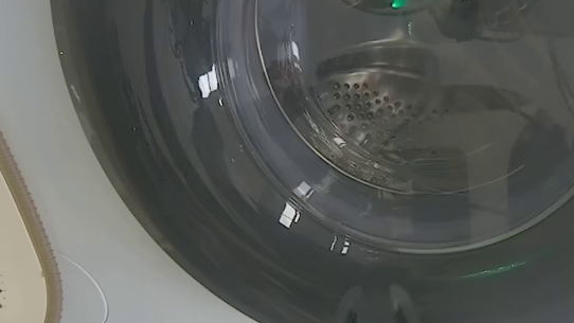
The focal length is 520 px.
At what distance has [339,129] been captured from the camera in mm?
428

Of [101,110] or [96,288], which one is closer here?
[101,110]

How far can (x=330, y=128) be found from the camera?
0.43 m

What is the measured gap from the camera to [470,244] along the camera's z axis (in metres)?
0.40

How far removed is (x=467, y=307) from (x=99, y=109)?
1.038 feet

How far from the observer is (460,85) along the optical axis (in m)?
0.39

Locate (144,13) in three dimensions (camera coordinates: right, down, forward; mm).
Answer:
(-90, -95, 381)

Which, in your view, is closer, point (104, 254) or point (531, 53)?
point (531, 53)

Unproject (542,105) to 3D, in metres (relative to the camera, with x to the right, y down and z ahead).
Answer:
(0.188, -0.043, 0.366)

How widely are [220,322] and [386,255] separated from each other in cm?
19.8

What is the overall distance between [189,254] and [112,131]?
0.11m

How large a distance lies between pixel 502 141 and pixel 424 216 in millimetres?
88

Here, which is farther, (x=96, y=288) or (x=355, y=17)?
(x=96, y=288)

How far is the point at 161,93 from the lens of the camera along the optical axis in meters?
0.40

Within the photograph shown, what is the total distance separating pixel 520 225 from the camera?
1.258ft

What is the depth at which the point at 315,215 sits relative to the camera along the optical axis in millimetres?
430

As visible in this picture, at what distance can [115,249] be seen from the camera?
1.674 ft

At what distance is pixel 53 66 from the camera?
1.483 feet

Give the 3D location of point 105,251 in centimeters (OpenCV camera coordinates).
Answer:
(-16.6, 8.6, 51.4)

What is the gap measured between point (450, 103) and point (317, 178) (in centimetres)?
12.6

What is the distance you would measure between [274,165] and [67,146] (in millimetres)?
177
